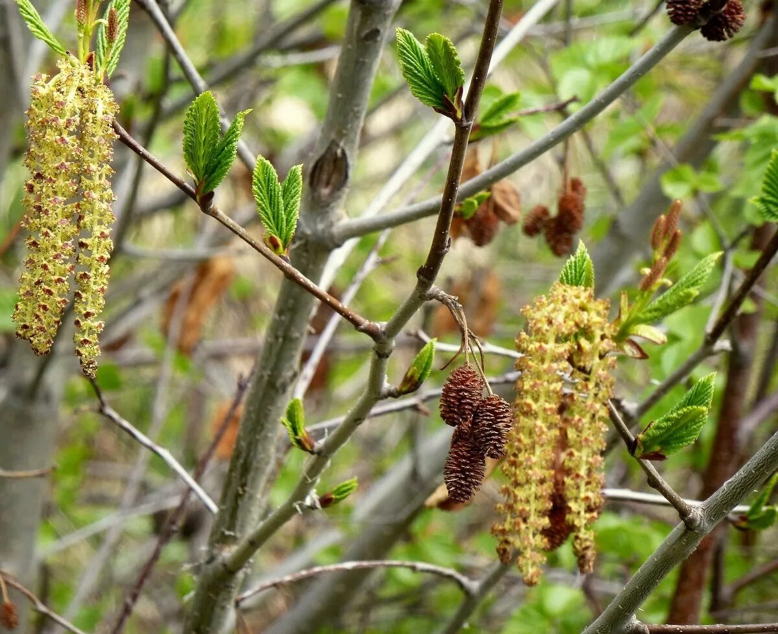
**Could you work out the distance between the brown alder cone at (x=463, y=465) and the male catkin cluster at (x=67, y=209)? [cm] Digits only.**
9.1

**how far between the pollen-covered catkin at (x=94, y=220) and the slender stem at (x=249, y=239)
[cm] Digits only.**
3.0

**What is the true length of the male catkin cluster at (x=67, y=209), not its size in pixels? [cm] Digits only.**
5.7

